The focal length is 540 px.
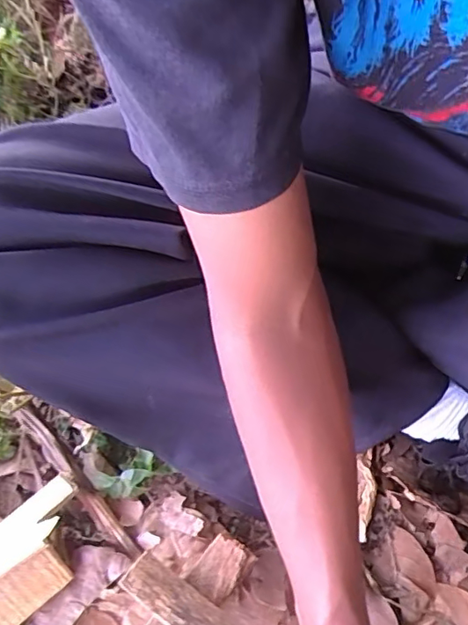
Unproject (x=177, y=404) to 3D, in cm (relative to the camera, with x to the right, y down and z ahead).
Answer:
(-3.9, 7.2, 41.2)

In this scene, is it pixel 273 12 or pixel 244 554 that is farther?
pixel 244 554

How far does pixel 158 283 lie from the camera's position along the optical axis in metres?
0.350

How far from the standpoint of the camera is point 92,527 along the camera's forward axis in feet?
1.535

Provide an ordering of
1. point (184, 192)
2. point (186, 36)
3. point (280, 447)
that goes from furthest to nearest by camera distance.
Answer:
point (280, 447) → point (184, 192) → point (186, 36)

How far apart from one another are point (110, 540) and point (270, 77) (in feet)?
1.307

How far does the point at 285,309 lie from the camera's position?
29.6 cm

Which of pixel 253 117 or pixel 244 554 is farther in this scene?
pixel 244 554

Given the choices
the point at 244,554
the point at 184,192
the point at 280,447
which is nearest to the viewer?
the point at 184,192

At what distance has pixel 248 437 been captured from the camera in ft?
1.046

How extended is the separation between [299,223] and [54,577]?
0.360 meters

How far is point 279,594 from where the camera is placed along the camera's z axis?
0.436 meters

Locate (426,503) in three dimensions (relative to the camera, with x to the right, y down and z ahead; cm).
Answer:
(17.4, 17.3, 44.7)

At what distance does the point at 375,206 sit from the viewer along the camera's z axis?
39.0 cm

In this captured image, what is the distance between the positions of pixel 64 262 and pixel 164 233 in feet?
0.194

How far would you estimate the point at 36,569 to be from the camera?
44.2cm

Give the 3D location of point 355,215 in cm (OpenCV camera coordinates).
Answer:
(9.3, -6.9, 39.3)

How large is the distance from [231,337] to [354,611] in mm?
183

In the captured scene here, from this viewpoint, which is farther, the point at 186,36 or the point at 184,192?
the point at 184,192

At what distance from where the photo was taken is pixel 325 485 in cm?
30.7

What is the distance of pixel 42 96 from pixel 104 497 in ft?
1.470

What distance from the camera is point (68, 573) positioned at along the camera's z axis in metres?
0.452

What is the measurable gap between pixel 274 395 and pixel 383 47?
18.7 centimetres
